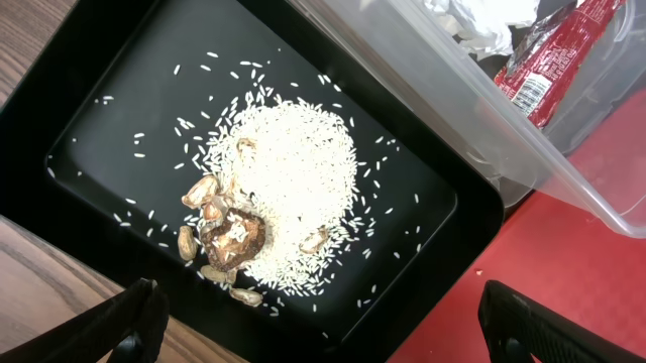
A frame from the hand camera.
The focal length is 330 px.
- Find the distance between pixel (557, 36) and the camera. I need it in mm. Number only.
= 216
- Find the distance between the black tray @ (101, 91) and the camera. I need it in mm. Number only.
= 205
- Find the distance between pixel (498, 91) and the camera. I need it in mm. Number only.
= 130
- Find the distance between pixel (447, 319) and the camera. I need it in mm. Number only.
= 266
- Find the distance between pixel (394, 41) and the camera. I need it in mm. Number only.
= 195
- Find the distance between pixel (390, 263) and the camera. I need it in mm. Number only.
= 251
